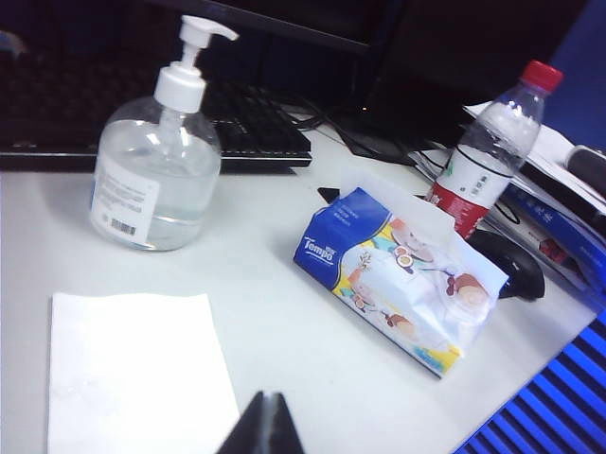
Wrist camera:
gripper-closest of the black keyboard near (58, 103) and the bottle near (158, 160)	the bottle
